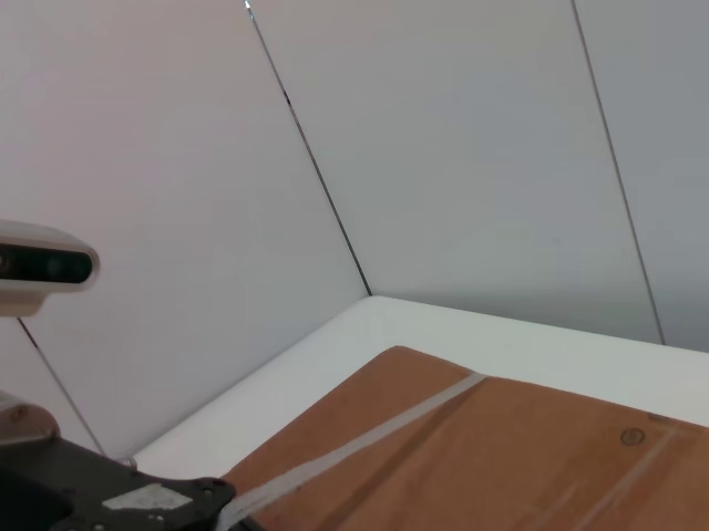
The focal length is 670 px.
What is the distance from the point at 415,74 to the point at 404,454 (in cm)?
41.3

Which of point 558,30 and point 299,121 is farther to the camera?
point 299,121

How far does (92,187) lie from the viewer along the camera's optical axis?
2.353 ft

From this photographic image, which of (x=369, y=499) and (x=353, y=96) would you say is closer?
(x=369, y=499)

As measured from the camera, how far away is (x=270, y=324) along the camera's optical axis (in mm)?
851

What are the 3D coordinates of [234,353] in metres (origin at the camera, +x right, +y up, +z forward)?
(-0.157, -0.107, 0.826)

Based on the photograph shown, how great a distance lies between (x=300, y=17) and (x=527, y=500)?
58.9cm

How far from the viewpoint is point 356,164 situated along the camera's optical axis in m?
0.847

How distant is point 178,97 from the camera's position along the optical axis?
2.485 feet

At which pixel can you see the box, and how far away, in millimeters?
(499, 454), 472 millimeters

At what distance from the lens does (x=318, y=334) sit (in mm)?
871

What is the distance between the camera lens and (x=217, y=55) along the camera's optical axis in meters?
0.774

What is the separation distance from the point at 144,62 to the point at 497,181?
404 mm

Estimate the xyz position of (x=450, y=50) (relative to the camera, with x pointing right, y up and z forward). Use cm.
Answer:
(9.0, 22.1, 68.6)

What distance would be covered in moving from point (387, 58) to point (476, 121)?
127mm

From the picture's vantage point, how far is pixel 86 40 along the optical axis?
0.699 meters

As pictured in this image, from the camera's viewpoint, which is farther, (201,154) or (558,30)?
(201,154)

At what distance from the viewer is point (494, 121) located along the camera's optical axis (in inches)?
27.10
